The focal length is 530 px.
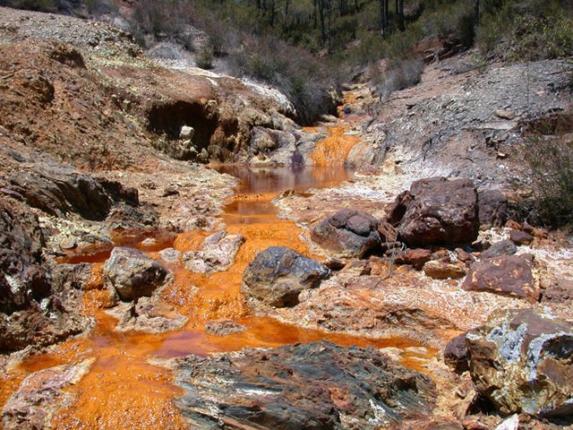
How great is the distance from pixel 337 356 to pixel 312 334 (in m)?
1.40

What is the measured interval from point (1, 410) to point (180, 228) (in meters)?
4.53

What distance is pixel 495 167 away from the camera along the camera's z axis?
915cm

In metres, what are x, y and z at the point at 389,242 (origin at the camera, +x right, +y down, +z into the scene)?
(1.33, 0.35, 6.81)

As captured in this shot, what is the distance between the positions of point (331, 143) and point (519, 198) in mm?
7682

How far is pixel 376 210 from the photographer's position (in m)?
8.36

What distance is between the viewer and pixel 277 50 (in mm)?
20672

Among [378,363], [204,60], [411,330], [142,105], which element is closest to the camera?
[378,363]

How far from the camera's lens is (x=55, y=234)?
6609mm

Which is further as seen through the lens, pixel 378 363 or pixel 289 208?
pixel 289 208

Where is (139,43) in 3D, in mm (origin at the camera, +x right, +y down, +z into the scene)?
(-5348, -6226, 19203)

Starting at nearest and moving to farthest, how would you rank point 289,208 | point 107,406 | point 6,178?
1. point 107,406
2. point 6,178
3. point 289,208

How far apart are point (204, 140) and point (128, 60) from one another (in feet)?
10.5

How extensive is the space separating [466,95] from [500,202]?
5.97 metres

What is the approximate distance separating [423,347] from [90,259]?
156 inches

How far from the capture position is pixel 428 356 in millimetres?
4848

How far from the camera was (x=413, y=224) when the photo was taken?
21.5ft

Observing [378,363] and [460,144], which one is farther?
[460,144]

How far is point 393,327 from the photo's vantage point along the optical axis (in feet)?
17.8

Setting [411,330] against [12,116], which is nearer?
[411,330]

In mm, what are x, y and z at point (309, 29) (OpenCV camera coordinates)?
(1508, -12274, 34938)

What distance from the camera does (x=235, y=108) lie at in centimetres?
1540

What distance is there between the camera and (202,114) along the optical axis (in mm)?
14539
